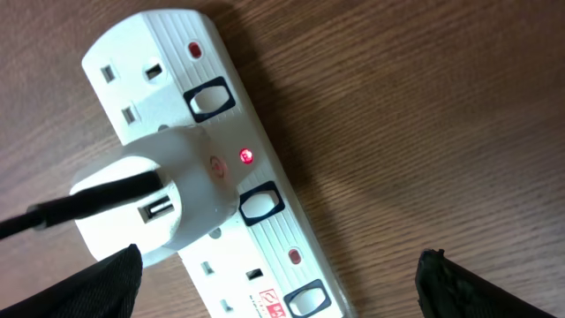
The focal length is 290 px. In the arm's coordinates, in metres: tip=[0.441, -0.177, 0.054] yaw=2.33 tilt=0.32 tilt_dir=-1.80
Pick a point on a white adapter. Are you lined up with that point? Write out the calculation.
White adapter: at (168, 203)
Spot straight below the gripper: (296, 217)
Error right in the image ≈ -0.041 m
Error up in the image ≈ 0.016 m
Image right, in the arm's axes = (cos(yaw), sin(yaw)) = (cos(2.33), sin(2.33)) = (-0.688, 0.725)
Image up, in the arm's axes = (-sin(yaw), cos(yaw)) = (-0.725, -0.688)
Move = error right * image right + error up * image up = -0.041 * (-0.688, 0.725) + 0.016 * (-0.725, -0.688) = (0.017, -0.041) m
Target = tip + move = (0.441, -0.177) + (0.017, -0.041) = (0.458, -0.218) m
Distance to move = sqrt(0.017^2 + (-0.041)^2) = 0.044 m
Lined up (within 0.02 m)? 0.044 >= 0.02, so no
